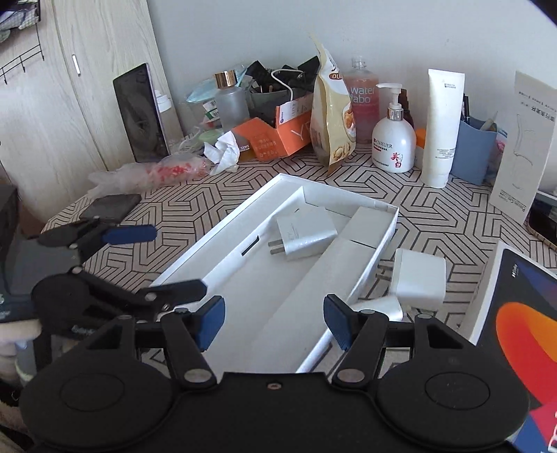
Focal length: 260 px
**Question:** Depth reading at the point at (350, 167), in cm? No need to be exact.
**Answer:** Approx. 41 centimeters

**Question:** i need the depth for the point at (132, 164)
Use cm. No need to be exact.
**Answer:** Approx. 47 centimeters

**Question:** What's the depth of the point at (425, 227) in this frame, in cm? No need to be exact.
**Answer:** Approx. 29 centimeters

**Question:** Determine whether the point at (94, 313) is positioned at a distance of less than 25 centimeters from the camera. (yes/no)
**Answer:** Yes

